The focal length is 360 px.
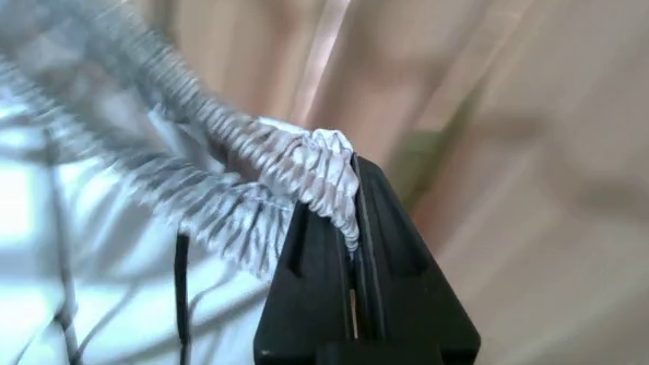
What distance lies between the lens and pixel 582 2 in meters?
0.443

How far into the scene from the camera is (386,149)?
27.17 inches

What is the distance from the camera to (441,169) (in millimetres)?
663

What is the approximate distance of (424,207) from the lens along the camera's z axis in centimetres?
72.4

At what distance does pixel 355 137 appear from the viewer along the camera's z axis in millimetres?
703

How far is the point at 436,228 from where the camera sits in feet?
2.433
